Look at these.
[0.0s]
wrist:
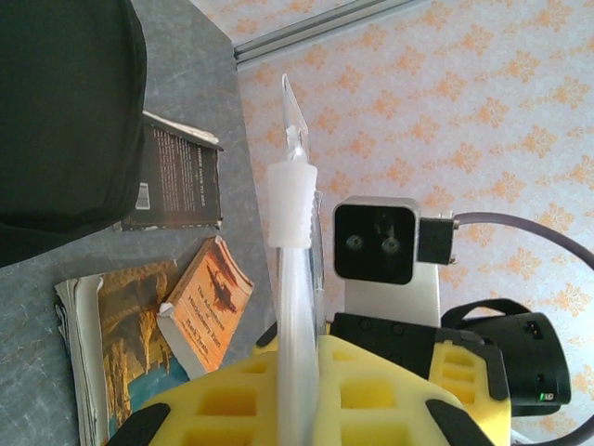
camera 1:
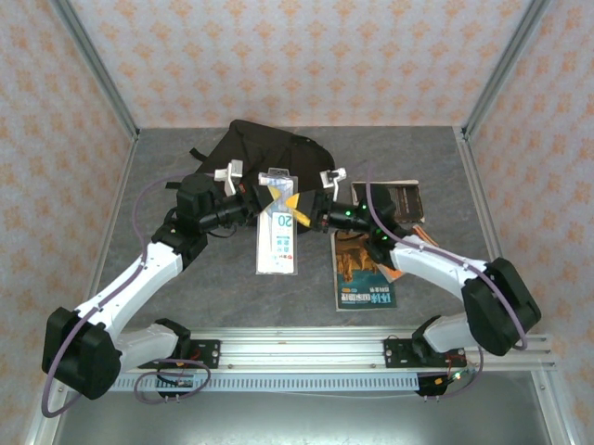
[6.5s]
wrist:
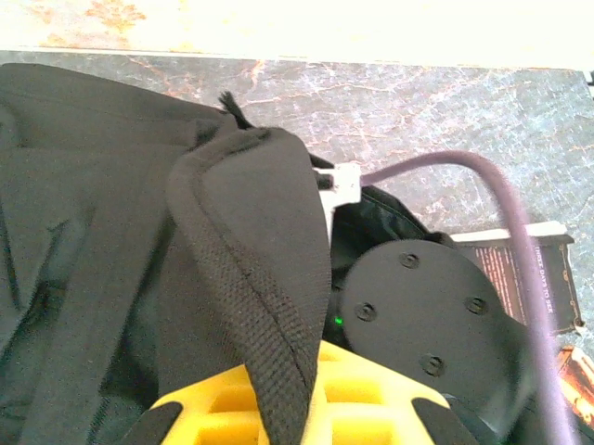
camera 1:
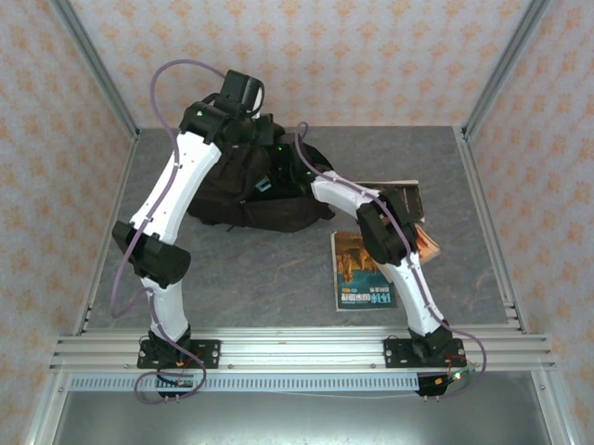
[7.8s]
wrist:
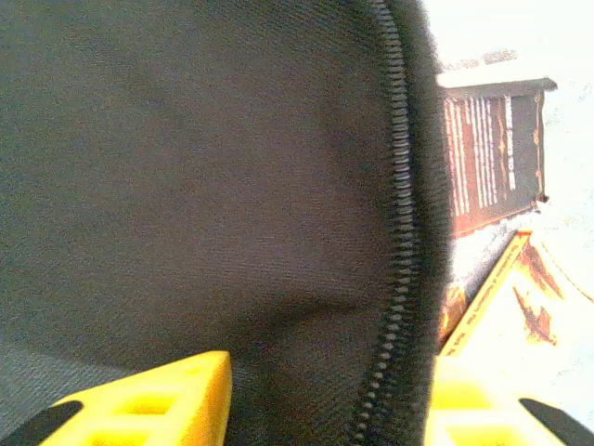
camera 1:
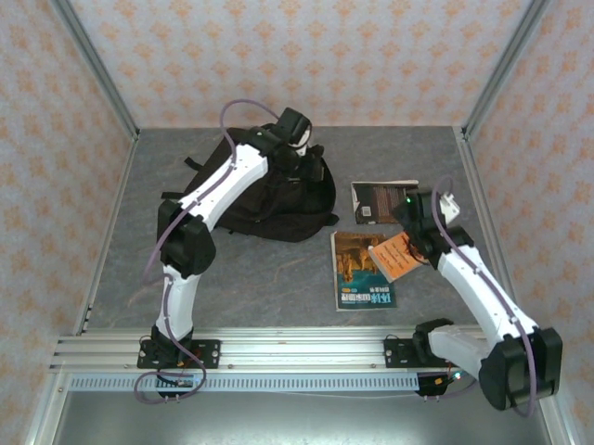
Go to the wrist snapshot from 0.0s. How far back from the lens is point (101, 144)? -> 26.3 centimetres.
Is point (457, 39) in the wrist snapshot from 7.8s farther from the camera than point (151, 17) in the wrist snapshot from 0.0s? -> No.
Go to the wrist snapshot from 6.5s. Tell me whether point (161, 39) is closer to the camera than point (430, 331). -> No.
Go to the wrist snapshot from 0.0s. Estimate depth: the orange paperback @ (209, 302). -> 47.5 centimetres.
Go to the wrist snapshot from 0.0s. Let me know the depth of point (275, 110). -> 82.0 centimetres.
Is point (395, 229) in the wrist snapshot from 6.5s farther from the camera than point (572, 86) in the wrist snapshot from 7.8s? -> No.
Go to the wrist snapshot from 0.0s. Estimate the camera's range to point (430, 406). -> 6.0 centimetres.
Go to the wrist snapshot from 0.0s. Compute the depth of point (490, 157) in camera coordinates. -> 67.1 centimetres.
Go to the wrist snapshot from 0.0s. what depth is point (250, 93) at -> 84.0 centimetres.
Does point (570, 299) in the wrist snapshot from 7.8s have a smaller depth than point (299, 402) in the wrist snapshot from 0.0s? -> No.
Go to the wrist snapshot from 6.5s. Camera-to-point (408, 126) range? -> 49.3 centimetres.
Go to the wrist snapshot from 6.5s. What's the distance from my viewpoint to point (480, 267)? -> 44.8 centimetres.
